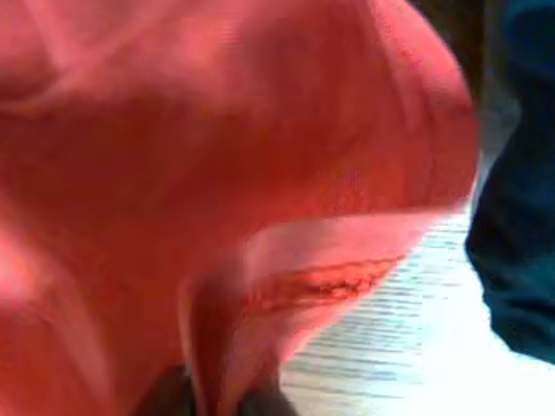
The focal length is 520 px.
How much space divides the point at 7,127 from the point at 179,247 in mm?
73

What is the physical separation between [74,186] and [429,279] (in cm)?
12.3

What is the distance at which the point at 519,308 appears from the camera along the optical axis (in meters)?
0.10

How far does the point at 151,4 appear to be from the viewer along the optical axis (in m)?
0.14

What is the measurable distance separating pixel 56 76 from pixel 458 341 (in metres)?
0.16

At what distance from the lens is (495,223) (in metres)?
0.10

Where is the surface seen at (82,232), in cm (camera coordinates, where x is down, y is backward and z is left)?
(0.9, -18.3, 7.1)

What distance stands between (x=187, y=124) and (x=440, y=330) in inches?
4.31

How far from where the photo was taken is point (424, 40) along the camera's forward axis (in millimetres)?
132

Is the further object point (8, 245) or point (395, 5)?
point (8, 245)

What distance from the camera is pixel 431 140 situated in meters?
0.15

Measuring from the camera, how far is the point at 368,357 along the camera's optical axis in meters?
0.20

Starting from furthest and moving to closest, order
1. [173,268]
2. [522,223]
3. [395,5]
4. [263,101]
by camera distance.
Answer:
1. [173,268]
2. [263,101]
3. [395,5]
4. [522,223]

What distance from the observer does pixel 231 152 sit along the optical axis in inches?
6.27

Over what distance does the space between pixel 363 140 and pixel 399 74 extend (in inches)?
0.80

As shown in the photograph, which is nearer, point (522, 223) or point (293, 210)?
point (522, 223)

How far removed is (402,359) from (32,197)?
146 millimetres

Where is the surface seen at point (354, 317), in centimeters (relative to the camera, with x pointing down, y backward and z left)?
(3.8, -18.7, -2.6)

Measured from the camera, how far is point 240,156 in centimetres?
15.9

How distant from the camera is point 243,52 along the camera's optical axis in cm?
14.3

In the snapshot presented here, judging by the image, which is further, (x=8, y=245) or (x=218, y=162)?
(x=8, y=245)

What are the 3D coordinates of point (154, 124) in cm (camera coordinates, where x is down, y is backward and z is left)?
(-2.6, -15.9, 3.9)

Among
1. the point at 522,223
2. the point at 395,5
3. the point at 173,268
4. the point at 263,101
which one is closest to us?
the point at 522,223
